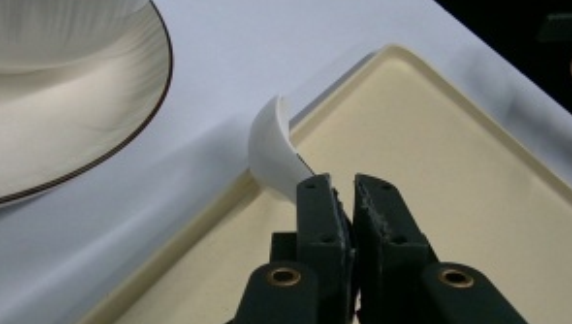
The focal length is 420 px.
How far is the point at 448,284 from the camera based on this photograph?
2.60 inches

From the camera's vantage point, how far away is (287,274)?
6.9 cm

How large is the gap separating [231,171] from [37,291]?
0.099 meters

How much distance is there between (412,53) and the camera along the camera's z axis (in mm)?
373

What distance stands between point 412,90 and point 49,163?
0.283 m

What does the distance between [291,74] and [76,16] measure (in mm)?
171

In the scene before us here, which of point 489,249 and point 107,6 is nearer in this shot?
point 107,6

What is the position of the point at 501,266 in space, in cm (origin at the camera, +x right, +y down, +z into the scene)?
(14.2, 6.9, 26.6)

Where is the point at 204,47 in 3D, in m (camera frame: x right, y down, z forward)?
(-0.050, -0.071, 0.269)

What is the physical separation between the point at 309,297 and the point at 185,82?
0.199m

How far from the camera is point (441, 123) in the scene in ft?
1.131

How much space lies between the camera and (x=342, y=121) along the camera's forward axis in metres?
0.280

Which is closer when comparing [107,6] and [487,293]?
[487,293]

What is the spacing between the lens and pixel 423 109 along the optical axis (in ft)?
1.128

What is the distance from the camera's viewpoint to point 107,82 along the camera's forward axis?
0.649 feet

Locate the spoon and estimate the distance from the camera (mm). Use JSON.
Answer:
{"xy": [274, 146], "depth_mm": 164}

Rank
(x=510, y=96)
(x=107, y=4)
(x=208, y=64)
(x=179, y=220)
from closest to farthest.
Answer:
1. (x=107, y=4)
2. (x=179, y=220)
3. (x=208, y=64)
4. (x=510, y=96)

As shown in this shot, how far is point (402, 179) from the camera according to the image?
0.893 ft
